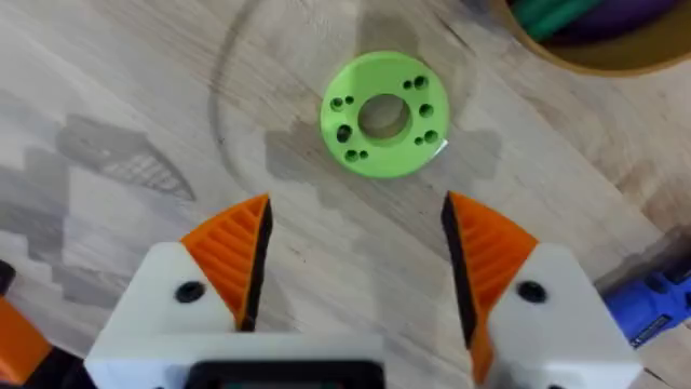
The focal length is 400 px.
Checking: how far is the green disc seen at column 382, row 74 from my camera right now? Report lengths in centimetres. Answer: 25.9 cm
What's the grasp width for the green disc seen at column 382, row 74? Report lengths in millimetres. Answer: 87 mm
